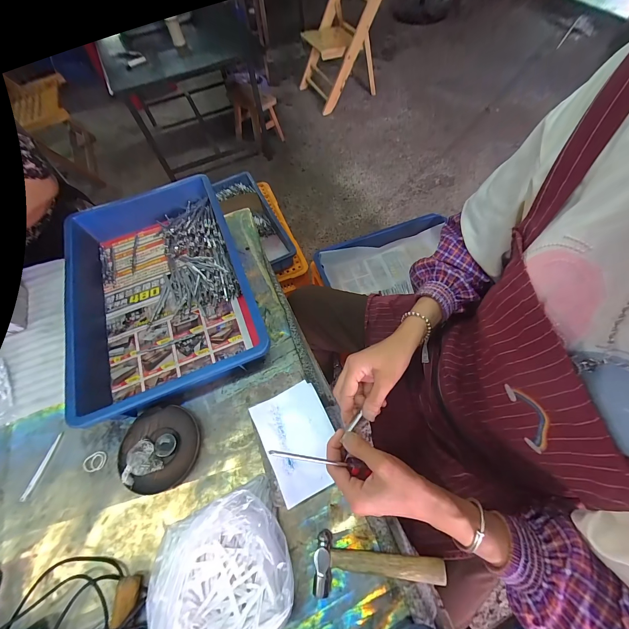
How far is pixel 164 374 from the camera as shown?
0.471 meters

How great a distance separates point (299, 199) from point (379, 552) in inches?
49.18

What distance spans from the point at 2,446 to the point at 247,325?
1.320 ft

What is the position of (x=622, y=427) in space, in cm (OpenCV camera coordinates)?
(20.9, 7.7, 19.0)

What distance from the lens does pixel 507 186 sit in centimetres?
30.3

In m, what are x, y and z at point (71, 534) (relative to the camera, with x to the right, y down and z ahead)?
(-0.323, 0.293, 0.379)

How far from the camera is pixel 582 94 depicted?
0.746 feet

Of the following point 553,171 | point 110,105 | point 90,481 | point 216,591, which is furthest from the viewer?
point 110,105

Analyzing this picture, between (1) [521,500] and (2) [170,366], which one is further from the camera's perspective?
(2) [170,366]

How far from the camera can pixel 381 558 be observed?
342 millimetres

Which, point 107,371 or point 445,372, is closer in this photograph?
point 445,372

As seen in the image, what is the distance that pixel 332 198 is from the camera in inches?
50.01

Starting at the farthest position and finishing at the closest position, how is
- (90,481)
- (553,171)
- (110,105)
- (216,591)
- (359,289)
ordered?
(110,105) → (359,289) → (90,481) → (216,591) → (553,171)

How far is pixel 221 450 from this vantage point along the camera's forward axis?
420 mm

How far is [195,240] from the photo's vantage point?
1.850 ft

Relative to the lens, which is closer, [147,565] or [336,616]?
[336,616]

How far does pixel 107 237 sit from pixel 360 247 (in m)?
0.622

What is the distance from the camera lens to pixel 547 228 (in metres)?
0.246

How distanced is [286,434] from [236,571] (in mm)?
148

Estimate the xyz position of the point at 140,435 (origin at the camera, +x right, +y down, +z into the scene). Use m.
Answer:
(-0.260, 0.181, 0.426)

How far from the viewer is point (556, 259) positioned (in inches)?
9.02

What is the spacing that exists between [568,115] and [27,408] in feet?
2.544

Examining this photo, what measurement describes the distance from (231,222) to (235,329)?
0.251 meters
